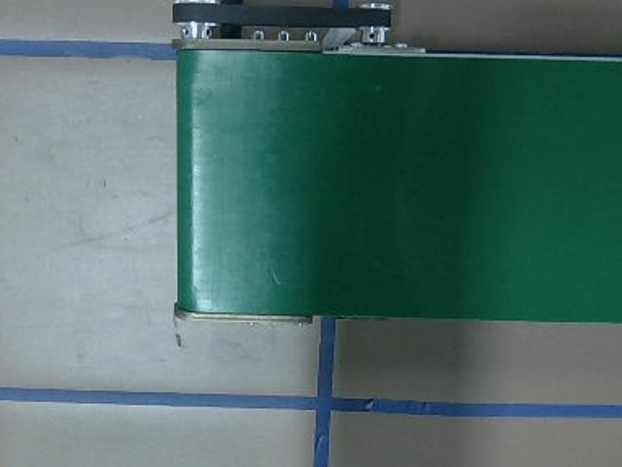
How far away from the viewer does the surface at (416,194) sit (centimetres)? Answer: 42.7
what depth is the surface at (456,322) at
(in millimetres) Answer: 522
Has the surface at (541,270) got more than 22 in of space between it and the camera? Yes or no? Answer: no
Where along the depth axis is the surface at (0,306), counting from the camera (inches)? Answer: 19.8
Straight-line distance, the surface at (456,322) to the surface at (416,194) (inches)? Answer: 5.2
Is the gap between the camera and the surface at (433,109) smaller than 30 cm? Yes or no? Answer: no
